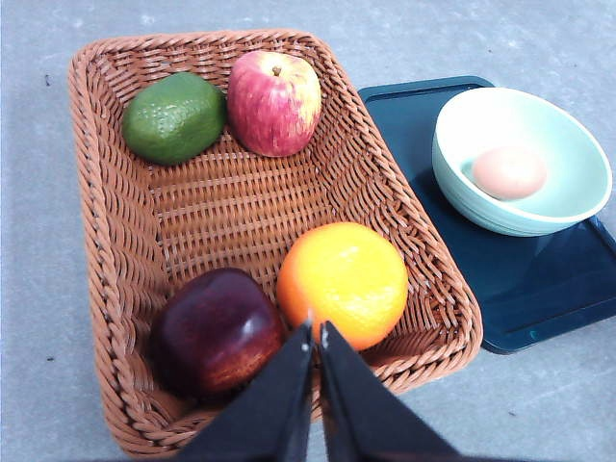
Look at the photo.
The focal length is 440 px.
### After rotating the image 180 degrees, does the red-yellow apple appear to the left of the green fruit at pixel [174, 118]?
yes

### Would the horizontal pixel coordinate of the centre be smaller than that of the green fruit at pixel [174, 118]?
no

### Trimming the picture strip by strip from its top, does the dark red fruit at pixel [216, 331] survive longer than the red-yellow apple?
yes

